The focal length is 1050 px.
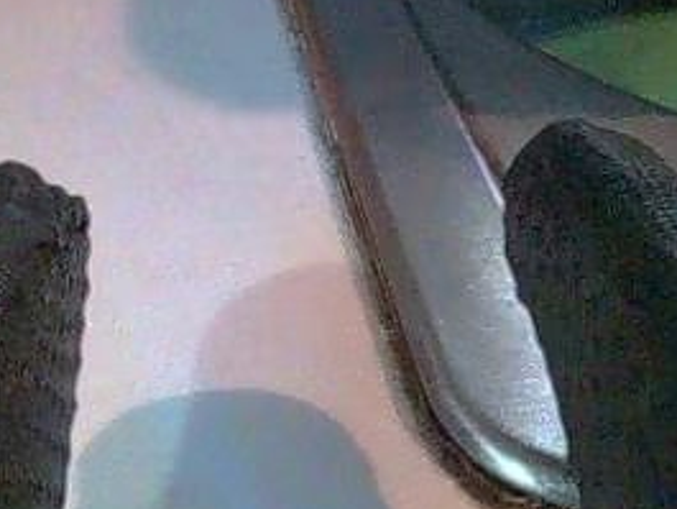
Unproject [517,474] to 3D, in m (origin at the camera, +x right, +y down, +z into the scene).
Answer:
(0.019, 0.024, 0.122)

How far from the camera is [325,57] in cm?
19.7

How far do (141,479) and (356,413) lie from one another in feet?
0.09

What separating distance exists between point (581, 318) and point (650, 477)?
0.055 ft

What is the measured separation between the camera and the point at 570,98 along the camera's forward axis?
185 millimetres

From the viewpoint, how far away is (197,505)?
4.91 inches

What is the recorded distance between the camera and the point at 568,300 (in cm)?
9.7

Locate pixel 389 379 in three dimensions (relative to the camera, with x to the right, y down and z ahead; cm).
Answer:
(0.6, 1.6, 14.0)

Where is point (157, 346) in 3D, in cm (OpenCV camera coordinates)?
(-2.5, 1.3, 14.5)

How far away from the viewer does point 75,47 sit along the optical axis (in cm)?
20.8

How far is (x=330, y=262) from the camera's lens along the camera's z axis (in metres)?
0.16

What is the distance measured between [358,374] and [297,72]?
0.08 metres

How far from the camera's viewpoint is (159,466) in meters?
0.13

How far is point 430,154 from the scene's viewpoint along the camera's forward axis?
17.4 cm

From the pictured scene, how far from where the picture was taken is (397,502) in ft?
0.41

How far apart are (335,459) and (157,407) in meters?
0.02

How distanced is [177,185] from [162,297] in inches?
1.09
